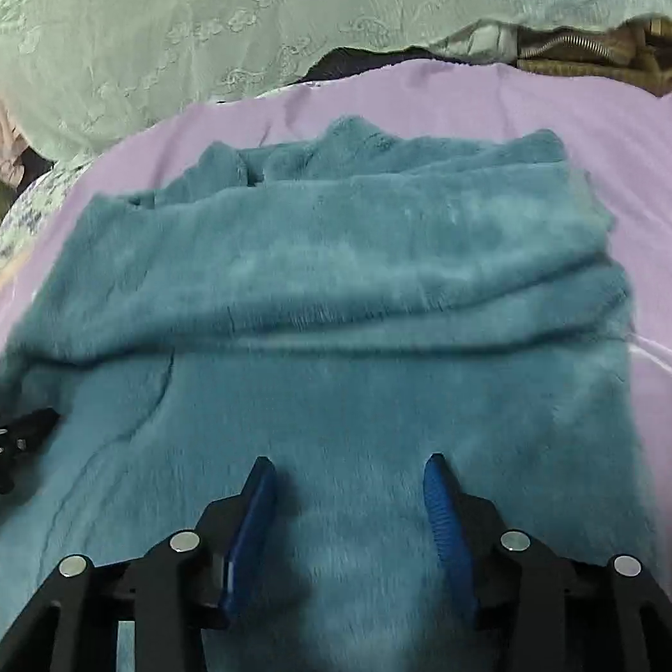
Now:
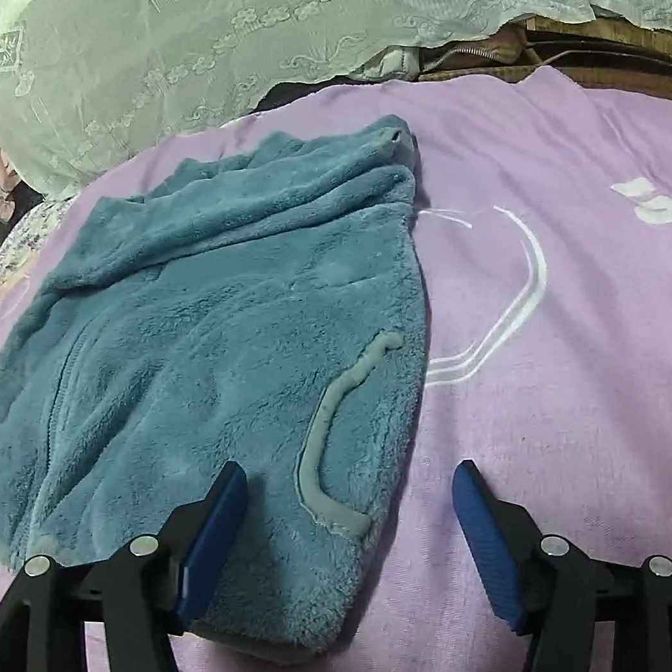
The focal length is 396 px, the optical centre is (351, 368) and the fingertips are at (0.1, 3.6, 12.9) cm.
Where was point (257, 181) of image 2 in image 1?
[336, 210]
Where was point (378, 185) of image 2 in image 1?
[595, 308]
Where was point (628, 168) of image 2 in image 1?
out of view
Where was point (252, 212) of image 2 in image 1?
[347, 306]
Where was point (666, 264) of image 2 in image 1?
out of view
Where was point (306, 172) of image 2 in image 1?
[433, 220]
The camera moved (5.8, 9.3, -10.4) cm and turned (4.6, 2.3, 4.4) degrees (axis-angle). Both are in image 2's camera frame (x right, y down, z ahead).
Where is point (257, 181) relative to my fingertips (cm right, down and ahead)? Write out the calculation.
In image 1: (336, 210)
Lens distortion: too large to triangulate
Depth ~ 28.9 cm
Right of the camera ~ -7.6 cm
Down from the camera ~ -15.3 cm
Offset = (right, down, depth) - fingertips = (-7.6, -15.3, 28.9) - (0.1, 3.6, 12.9) = (-7.7, -18.9, 16.0) cm
Between the fingers? no
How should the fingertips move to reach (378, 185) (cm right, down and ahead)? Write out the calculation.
In image 1: (595, 308)
Lens distortion: too large to triangulate
Depth ~ 21.8 cm
Right of the camera ~ 1.6 cm
Down from the camera ~ -11.0 cm
Offset = (right, down, depth) - fingertips = (1.6, -11.0, 21.8) - (0.1, 3.6, 12.9) = (1.5, -14.6, 8.9) cm
Between the fingers? no
